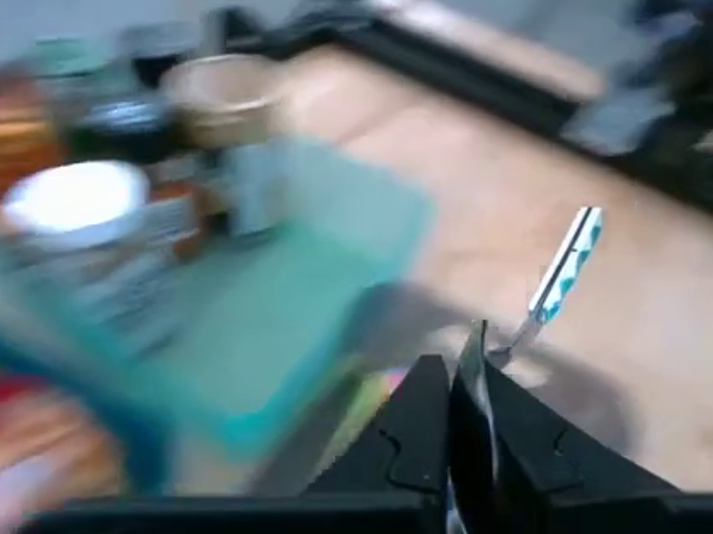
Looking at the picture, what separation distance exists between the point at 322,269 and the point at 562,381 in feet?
0.60

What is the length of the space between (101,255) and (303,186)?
167 millimetres

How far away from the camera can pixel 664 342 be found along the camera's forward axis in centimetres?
36.2

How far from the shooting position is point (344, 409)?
30.7cm

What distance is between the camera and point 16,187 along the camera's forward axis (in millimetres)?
325

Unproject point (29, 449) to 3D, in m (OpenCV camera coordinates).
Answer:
(-0.104, 0.059, 0.182)

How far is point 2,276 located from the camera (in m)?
0.30

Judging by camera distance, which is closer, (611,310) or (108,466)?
(108,466)

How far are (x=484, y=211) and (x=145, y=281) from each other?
263mm

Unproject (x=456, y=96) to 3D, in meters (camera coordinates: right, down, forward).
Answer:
(0.099, -0.168, 0.539)

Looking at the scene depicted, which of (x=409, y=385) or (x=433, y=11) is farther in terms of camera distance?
(x=433, y=11)

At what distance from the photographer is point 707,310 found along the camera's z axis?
1.261ft

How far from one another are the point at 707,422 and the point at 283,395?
262 millimetres

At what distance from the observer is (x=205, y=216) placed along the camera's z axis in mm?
363

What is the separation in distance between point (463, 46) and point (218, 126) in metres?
0.38

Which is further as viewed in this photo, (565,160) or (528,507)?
(565,160)

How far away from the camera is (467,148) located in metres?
0.49

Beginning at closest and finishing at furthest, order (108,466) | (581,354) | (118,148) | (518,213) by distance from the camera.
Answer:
1. (108,466)
2. (118,148)
3. (581,354)
4. (518,213)

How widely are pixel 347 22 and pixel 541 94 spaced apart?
0.22 meters

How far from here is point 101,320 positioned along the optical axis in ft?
0.90

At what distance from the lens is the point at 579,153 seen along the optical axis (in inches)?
19.46

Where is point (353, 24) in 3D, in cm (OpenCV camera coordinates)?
(-0.3, -25.7, 59.0)

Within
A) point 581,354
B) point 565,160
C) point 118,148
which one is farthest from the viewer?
point 565,160
